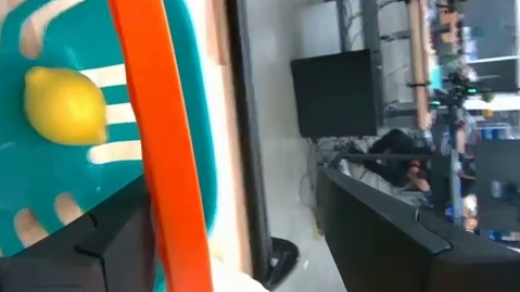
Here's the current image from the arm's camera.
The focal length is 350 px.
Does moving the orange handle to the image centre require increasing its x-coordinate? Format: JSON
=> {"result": "yes"}
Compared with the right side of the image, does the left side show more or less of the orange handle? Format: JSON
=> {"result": "more"}
